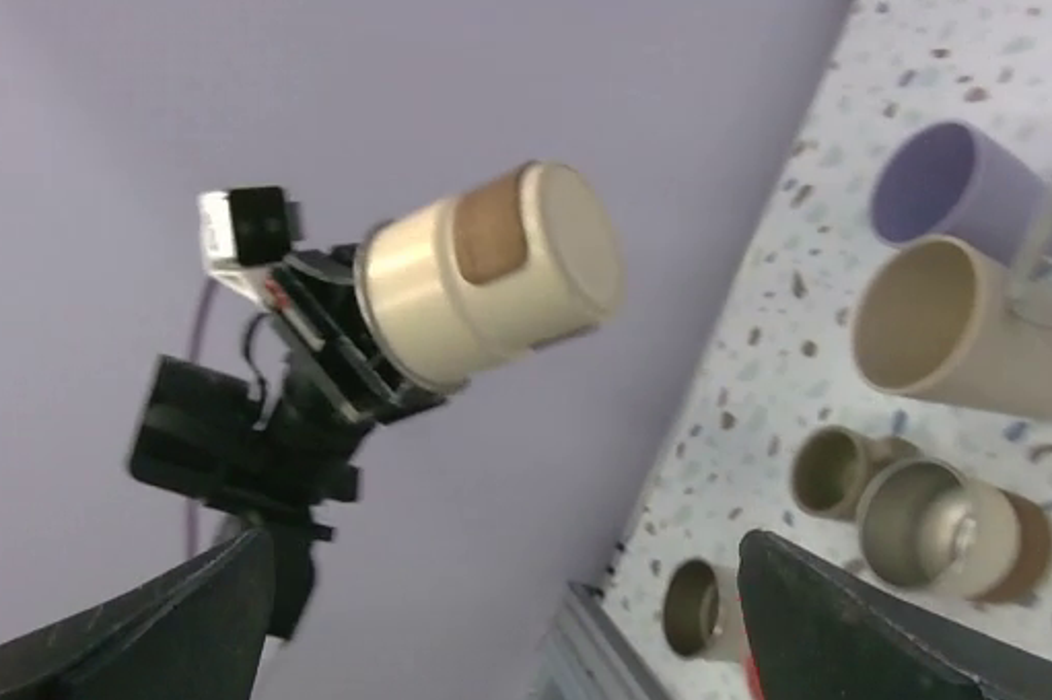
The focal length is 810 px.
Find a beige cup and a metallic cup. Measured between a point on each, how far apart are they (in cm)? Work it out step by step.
Beige cup: at (937, 334), depth ≈ 45.9 cm
Metallic cup: at (945, 534), depth ≈ 49.4 cm
Gap in the image plane ≈ 12.0 cm
Depth gap = 49.4 − 45.9 = 3.5 cm
Distance = √(gap in the image plane² + depth gap²) = √(12.0² + 3.5²) = 12.5 cm
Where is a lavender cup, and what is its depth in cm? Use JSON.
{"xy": [952, 180], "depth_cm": 50.7}
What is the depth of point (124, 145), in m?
0.64
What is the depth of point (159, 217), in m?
0.67
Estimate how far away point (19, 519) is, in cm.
72.0
